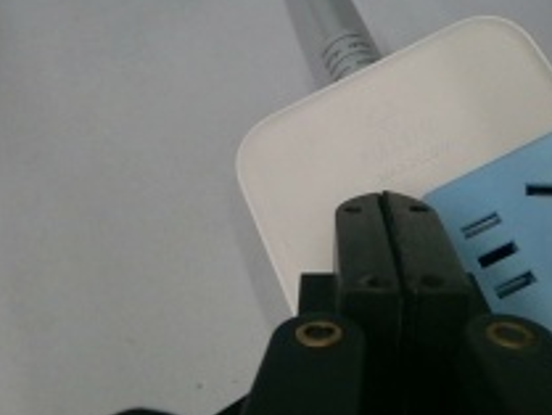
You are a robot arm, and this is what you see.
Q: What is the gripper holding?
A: The gripper's jaws look closed, and it doesn't appear to be holding anything.
Q: Estimate the camera's range to the power strip at pixel 503,146. I need it in centimeters. Leave out the unit.
A: 11.1
Q: Give the depth of the surface at 56,59 relative to the camera. I need it in centimeters. Leave out the unit.
A: 19.0
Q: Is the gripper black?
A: Yes, it's black.
Q: How distant is the surface at 56,59 from the power strip at pixel 503,146 in centimeters? Leave out the unit.
A: 14.4
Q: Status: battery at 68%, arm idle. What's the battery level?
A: The battery is at 68%.
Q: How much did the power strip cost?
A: I can't tell its price from the photo.
